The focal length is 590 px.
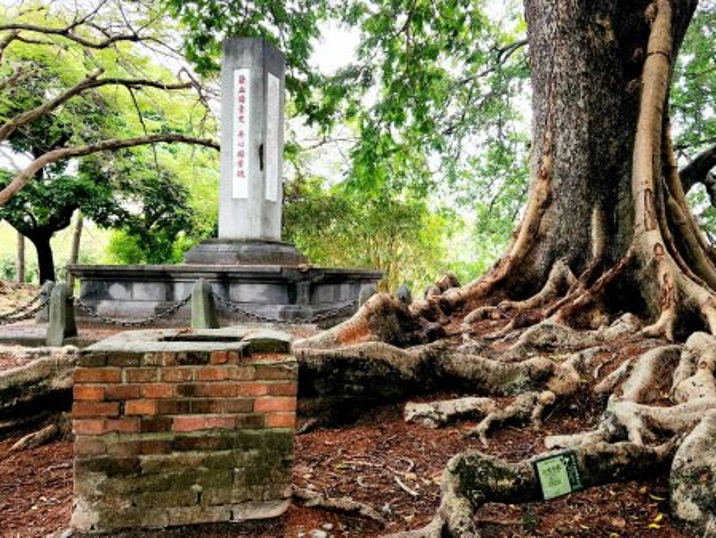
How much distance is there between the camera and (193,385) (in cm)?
264

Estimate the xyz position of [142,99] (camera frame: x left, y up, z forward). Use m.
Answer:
(7.08, 5.59, 20.15)

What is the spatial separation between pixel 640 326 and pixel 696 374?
1213 millimetres

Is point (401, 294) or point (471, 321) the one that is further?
point (401, 294)

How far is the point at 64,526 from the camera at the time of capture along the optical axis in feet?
9.33

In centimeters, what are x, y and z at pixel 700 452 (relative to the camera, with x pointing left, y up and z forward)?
(-159, -85, 265)

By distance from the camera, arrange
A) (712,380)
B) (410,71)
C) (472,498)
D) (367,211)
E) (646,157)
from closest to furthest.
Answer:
(472,498) < (712,380) < (646,157) < (410,71) < (367,211)

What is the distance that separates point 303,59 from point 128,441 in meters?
8.33

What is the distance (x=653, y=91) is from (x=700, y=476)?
4.12 m

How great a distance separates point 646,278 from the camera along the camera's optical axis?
5.03 meters

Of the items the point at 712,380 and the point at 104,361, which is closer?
the point at 104,361

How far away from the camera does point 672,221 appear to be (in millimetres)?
5738

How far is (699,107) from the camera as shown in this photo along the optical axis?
9.09 meters

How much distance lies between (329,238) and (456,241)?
871 cm

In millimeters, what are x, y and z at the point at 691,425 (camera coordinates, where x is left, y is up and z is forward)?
(-1841, -864, 3155)

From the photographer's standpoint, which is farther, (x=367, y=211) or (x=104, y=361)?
(x=367, y=211)

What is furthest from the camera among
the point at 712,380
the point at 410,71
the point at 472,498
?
the point at 410,71

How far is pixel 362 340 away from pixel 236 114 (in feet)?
23.1

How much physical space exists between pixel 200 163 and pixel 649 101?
59.2ft

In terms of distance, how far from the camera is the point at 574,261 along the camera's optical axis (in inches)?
227

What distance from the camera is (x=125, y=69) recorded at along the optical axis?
17716 millimetres

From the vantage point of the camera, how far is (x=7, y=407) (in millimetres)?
4084

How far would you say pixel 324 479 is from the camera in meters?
3.26
